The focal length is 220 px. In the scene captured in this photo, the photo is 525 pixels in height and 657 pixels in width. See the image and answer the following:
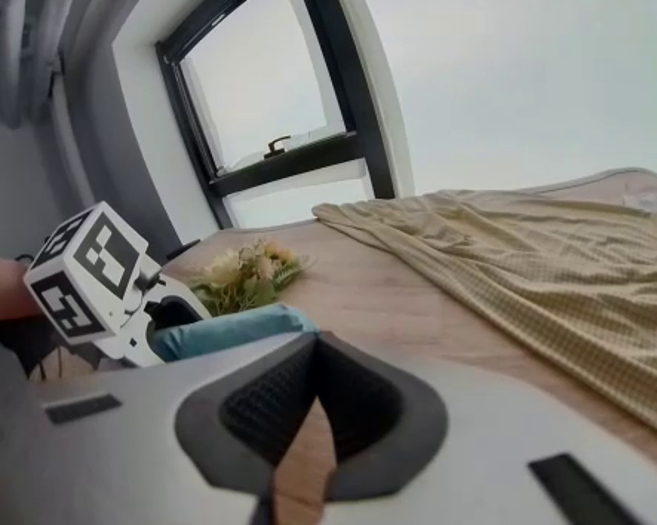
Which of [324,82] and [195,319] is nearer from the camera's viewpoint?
[195,319]

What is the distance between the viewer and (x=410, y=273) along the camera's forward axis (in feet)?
1.002

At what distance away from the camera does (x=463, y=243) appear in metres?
0.281

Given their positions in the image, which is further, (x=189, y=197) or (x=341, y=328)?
(x=189, y=197)

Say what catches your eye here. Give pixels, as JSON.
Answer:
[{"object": "umbrella", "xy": [227, 329]}]

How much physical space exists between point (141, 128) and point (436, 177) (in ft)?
4.373

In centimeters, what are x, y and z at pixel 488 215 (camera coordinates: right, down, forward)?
(27.6, -7.0, 33.8)

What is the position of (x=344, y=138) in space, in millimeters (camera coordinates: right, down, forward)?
(65, -447, 734)

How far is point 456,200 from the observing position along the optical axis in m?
0.413

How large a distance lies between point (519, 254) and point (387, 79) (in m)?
0.739

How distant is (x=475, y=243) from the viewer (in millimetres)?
278

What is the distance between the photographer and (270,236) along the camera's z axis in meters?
0.605

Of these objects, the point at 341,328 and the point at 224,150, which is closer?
the point at 341,328

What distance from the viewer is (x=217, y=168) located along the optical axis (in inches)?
42.44

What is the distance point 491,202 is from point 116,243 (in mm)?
552

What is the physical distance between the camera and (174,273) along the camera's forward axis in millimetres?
578

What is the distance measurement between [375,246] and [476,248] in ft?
0.538

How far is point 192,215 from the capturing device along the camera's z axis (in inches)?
40.44
